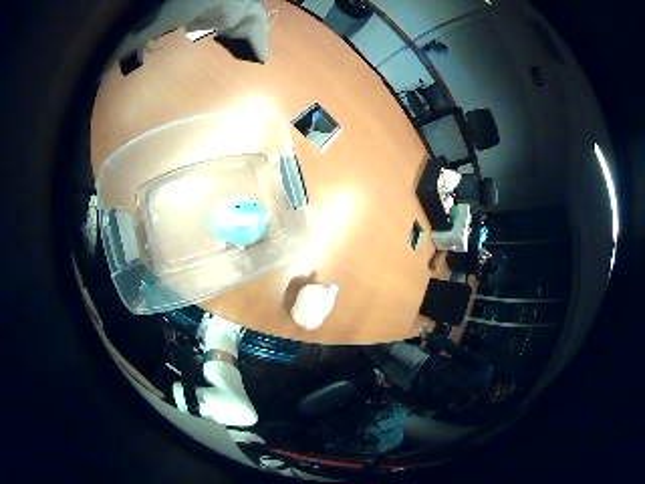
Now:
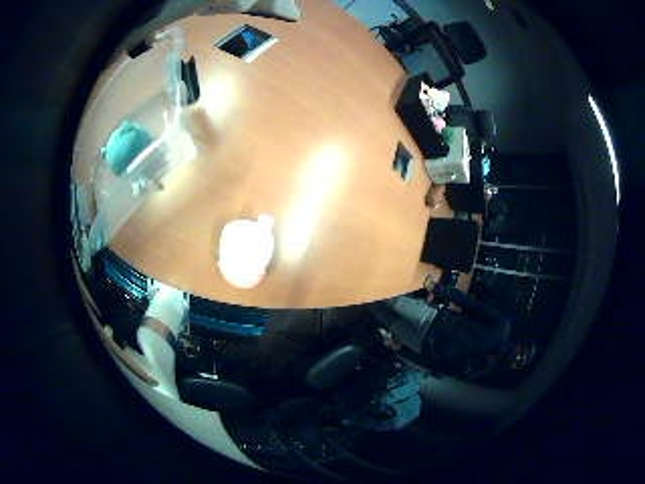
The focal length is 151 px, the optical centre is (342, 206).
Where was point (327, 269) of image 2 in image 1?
[352, 316]
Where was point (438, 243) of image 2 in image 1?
[435, 300]
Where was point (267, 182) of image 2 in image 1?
[326, 255]
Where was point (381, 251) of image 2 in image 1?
[390, 305]
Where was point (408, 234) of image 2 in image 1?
[411, 292]
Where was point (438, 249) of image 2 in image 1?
[434, 305]
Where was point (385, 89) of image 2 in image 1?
[411, 172]
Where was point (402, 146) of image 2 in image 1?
[416, 222]
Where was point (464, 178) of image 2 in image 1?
[462, 248]
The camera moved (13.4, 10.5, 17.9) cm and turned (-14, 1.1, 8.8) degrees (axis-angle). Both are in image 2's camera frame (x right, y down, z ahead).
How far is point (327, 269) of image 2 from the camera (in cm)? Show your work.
In image 1: (352, 316)
Lens distortion: too large to triangulate
Estimated depth: about 44.5 cm
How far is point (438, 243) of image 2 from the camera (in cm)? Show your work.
In image 1: (435, 300)
Lens distortion: too large to triangulate
Estimated depth: about 75.0 cm
